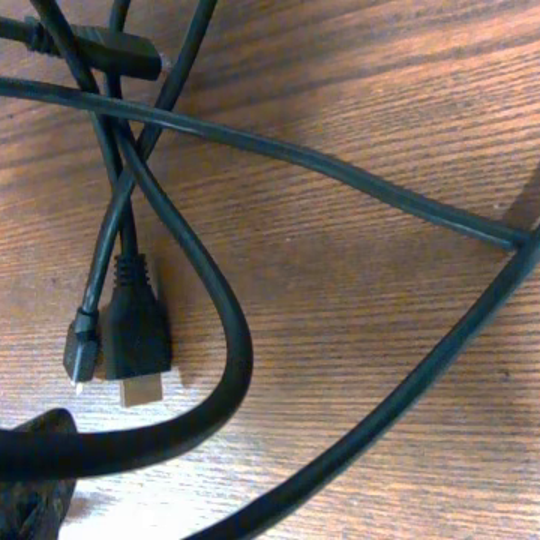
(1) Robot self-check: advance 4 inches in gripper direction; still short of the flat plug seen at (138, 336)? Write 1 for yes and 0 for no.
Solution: 0
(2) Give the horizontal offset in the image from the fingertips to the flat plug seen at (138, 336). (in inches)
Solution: left 2.4 inches
